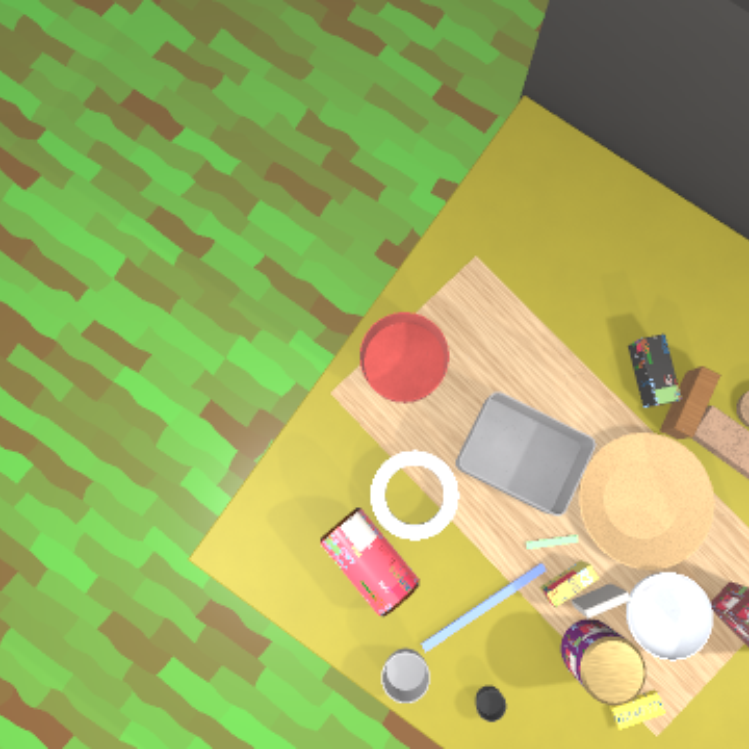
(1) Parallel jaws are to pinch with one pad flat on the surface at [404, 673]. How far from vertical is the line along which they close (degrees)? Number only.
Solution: 0
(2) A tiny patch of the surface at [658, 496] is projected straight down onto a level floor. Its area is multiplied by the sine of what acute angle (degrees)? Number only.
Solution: 90
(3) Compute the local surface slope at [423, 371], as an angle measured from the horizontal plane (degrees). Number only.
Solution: 0
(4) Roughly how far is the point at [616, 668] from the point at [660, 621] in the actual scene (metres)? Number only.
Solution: 0.139
